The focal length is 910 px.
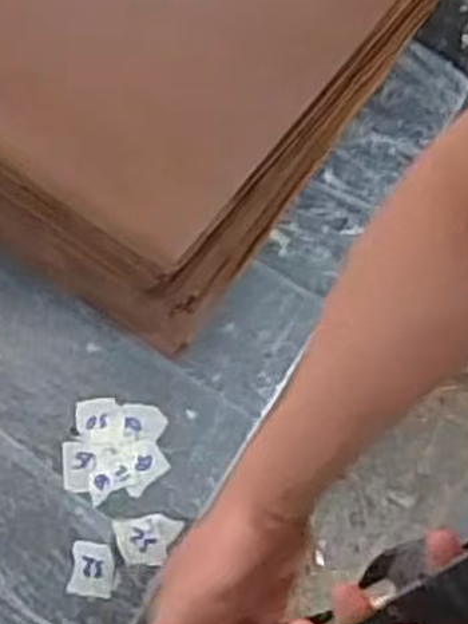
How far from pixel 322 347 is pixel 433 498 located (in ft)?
3.09

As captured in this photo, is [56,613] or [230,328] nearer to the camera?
[56,613]

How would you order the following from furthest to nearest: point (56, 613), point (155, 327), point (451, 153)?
1. point (155, 327)
2. point (56, 613)
3. point (451, 153)

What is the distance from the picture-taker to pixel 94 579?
2.760 feet

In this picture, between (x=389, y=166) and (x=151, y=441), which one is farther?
(x=389, y=166)

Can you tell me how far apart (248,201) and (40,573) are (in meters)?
0.40

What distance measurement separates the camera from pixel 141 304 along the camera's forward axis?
917 mm

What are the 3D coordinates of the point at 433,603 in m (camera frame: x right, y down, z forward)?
(0.089, 0.129, 0.429)

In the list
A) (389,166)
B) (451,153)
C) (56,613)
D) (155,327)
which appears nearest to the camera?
(451,153)

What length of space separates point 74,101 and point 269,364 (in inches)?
14.69

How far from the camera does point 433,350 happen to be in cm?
52.1

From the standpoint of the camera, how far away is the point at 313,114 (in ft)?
3.25

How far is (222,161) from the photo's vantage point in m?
1.04

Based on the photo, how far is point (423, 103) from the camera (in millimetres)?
1089

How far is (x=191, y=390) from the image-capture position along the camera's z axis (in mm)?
922

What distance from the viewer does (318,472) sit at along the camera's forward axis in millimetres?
540

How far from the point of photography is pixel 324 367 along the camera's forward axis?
0.53m

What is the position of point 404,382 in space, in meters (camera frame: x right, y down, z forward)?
(0.096, 0.039, 0.529)

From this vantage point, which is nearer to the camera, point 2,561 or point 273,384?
point 2,561

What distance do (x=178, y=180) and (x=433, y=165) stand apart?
536 mm

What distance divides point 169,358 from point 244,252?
137mm

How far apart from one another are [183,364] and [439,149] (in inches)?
19.64

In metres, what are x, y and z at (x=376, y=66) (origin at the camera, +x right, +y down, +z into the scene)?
(0.167, -0.288, 1.054)
